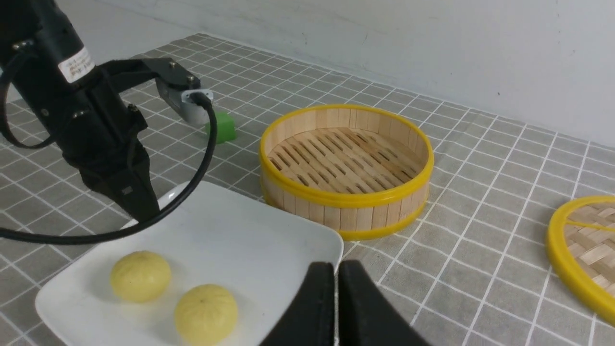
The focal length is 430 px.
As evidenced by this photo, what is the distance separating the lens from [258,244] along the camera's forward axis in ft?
1.637

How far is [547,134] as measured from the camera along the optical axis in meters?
0.731

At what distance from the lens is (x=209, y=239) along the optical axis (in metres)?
0.505

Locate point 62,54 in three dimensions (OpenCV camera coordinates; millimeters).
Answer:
(-172, -86, 296)

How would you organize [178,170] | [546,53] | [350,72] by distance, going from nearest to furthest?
[178,170], [546,53], [350,72]

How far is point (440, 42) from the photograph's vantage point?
786mm

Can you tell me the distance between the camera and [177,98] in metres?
0.369

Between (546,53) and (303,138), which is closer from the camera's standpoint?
(303,138)

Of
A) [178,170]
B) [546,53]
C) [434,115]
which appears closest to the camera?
[178,170]

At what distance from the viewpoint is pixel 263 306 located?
16.90 inches

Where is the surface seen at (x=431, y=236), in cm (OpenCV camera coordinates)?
(13.8, 6.7, 52.2)

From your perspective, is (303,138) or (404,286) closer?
(404,286)

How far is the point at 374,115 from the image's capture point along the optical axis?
0.639m

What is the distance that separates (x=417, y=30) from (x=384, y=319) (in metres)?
0.794

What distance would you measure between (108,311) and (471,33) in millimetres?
681

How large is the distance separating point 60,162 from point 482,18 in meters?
0.696

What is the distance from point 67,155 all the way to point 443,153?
0.515 metres

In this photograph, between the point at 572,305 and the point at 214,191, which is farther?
the point at 214,191

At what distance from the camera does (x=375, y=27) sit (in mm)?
844

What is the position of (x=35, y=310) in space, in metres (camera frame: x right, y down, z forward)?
(-0.276, 0.127, 0.429)

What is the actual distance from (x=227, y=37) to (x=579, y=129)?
78.9cm

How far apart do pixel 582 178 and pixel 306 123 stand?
405 mm

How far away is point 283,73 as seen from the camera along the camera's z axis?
92.1 centimetres
